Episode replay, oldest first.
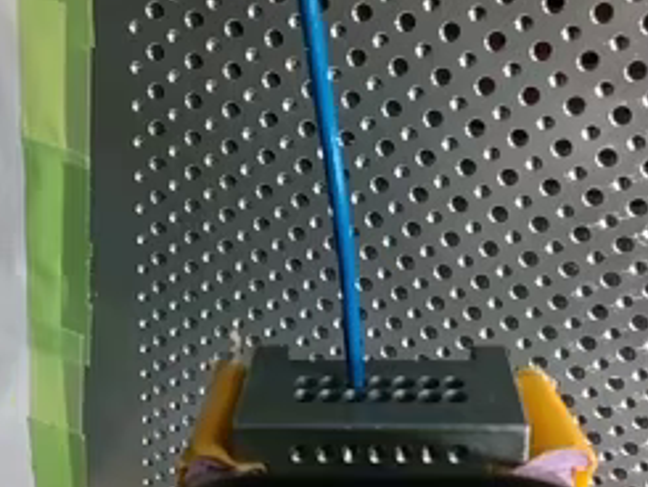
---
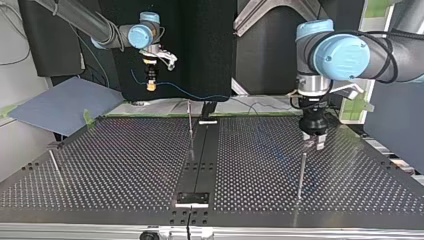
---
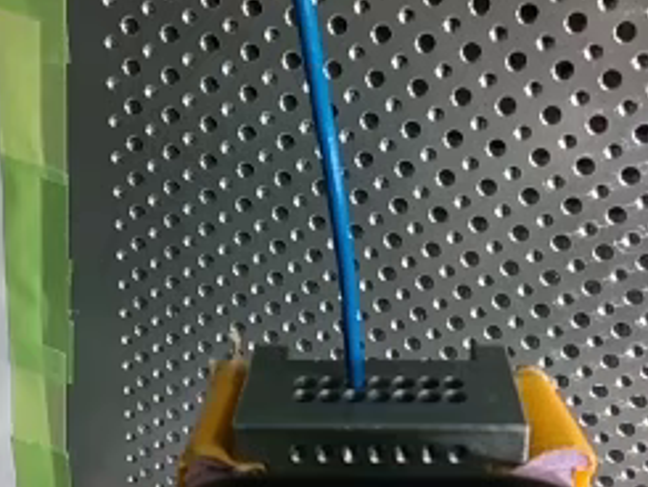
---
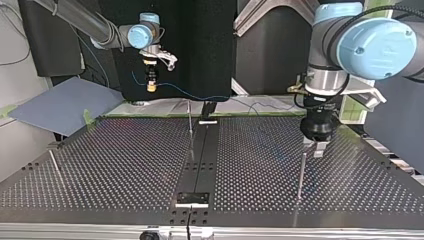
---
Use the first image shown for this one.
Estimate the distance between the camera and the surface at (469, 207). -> ~38.8 centimeters
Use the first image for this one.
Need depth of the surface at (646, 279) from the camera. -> ~37.6 centimeters
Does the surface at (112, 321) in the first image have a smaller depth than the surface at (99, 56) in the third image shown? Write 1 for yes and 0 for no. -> 0
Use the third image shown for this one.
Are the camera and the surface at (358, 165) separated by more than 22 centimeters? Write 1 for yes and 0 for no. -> 1
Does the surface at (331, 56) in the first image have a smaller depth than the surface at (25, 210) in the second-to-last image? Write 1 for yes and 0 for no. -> 1
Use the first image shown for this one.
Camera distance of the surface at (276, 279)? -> ~44.6 centimeters
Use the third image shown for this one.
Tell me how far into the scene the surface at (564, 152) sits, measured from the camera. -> ~35.6 centimeters
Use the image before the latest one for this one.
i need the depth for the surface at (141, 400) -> ~51.1 centimeters
